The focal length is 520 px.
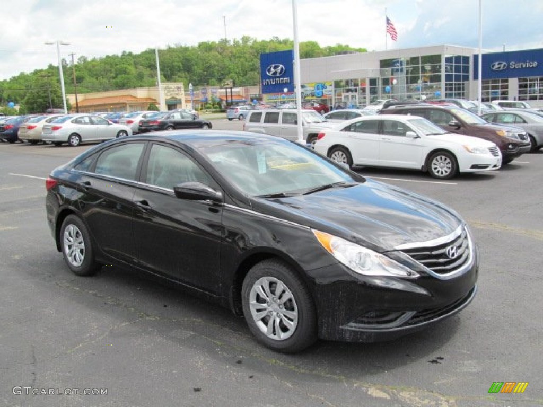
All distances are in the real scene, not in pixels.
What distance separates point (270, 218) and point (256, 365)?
3.46 feet

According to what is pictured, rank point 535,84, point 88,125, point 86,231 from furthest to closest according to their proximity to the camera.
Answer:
point 535,84, point 88,125, point 86,231

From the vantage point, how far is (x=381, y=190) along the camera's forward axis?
15.6 ft

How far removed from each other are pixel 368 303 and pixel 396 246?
438mm

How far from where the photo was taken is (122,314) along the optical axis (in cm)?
465

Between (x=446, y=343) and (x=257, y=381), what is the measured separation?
150cm

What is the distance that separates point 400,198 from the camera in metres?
4.50

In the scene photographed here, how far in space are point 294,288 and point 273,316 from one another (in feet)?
1.13

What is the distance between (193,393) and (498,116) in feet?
59.8

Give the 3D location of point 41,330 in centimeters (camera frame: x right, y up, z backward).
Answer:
(-192, -106, -437)

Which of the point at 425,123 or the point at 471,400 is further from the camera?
the point at 425,123

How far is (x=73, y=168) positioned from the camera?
5.93 m

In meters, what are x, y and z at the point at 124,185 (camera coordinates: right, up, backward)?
(-1.43, 0.18, -5.09)

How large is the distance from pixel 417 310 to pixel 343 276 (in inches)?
21.5

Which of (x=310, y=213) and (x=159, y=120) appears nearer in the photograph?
(x=310, y=213)

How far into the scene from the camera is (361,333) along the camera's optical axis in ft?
11.5

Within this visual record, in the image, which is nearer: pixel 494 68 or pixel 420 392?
pixel 420 392

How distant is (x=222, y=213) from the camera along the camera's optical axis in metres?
4.15

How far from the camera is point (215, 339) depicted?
410 cm

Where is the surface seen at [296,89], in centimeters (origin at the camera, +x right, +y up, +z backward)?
(85, 385, -1764)

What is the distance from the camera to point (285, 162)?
4.96 meters

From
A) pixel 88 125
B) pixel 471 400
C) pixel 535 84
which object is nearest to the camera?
pixel 471 400

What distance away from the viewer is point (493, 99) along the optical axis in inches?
2186
